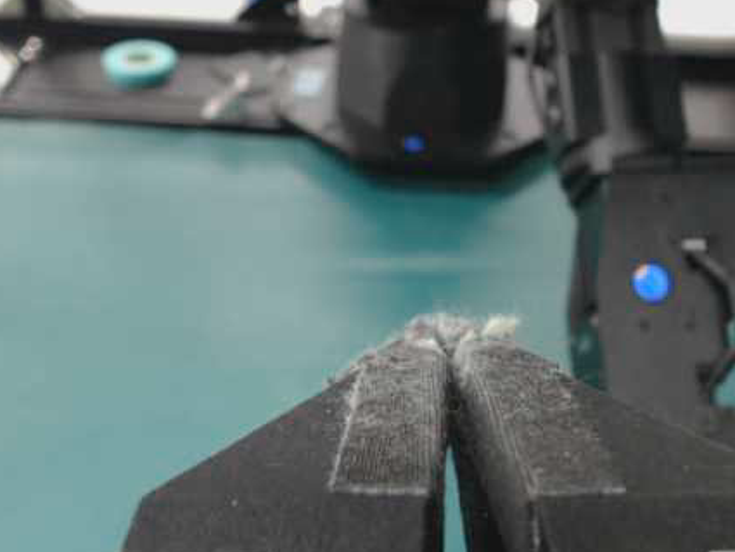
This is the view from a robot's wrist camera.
How far from the camera would you say point x=241, y=398 is? Give it in inches. A rough figure will do. Don't use digits.
twenty-two inches

Which lies at the greater depth: point x=383, y=47 or the tape roll near x=140, y=59?
the tape roll near x=140, y=59

Does point x=474, y=26 fall at a range of less than 70 inches from the camera? Write 1 for yes and 0 for no.
1

What is the distance between the camera and point x=428, y=246? Give it in inches. A rough figure will do. Don't use digits.
twenty-seven inches

